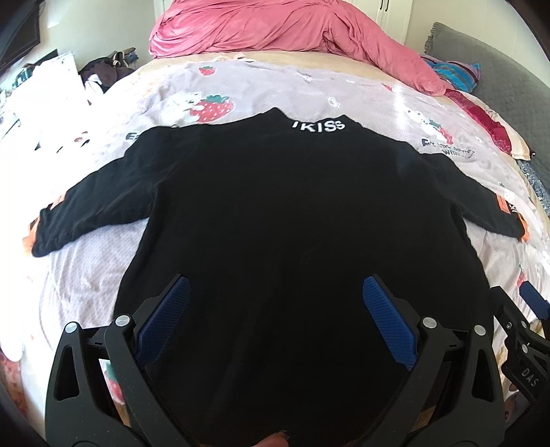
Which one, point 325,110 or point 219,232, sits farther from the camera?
point 325,110

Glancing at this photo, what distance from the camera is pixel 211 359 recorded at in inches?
5.21

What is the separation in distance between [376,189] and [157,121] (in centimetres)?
38.9

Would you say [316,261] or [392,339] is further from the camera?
[316,261]

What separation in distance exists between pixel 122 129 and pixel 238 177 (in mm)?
308

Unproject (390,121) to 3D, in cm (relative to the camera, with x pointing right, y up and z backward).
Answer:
(25.6, 21.6, -38.3)

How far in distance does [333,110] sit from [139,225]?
1.294 ft

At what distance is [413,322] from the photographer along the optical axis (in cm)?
6.5

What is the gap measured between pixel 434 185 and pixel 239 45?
1061 millimetres

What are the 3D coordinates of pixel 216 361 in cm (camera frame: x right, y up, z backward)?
(-4.5, -10.9, -13.2)

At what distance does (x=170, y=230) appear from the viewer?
0.631 ft

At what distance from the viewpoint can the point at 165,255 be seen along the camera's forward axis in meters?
0.177

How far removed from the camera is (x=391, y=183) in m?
0.254

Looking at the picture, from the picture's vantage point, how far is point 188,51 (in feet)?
2.617

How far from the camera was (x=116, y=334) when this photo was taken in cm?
5.4

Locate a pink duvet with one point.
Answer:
[282, 27]

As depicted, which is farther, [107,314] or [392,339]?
[107,314]

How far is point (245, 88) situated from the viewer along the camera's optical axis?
1.388ft
